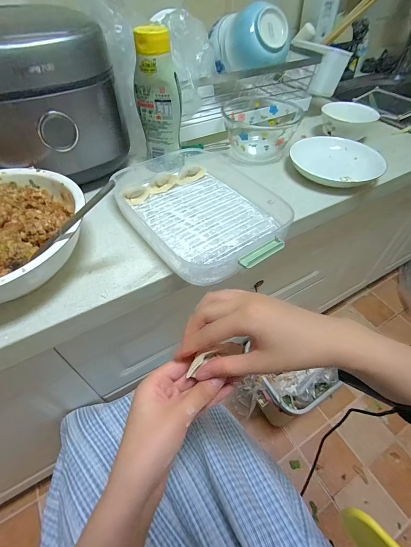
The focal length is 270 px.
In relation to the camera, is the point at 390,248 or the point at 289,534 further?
the point at 390,248

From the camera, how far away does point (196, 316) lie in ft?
0.832

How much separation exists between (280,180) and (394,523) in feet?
3.338

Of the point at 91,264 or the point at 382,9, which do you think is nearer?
the point at 91,264

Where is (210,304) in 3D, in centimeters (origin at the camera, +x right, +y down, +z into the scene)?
(0.4, 2.9, 25.5)

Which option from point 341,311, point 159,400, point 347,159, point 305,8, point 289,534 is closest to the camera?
point 159,400

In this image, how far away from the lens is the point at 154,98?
17.91 inches

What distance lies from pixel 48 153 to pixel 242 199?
0.336 m

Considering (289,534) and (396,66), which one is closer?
(289,534)

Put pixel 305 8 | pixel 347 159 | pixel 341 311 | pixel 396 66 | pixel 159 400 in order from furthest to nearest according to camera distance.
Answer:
1. pixel 341 311
2. pixel 396 66
3. pixel 305 8
4. pixel 347 159
5. pixel 159 400

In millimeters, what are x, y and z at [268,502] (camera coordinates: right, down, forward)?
(88, 321, 383)

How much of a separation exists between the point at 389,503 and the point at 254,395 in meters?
0.539

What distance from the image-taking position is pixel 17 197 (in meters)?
0.403

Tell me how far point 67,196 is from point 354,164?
1.795ft

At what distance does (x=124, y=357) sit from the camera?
56.6 cm

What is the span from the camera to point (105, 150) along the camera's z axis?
49.8cm

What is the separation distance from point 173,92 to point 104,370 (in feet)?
1.728

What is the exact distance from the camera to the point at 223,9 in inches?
28.52

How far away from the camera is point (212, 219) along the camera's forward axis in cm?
45.9

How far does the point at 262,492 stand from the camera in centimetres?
39.6

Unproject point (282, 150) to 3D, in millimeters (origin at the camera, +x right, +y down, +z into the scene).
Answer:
(172, -276, 613)

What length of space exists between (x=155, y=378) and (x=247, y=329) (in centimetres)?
9.3

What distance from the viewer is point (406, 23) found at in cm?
90.5
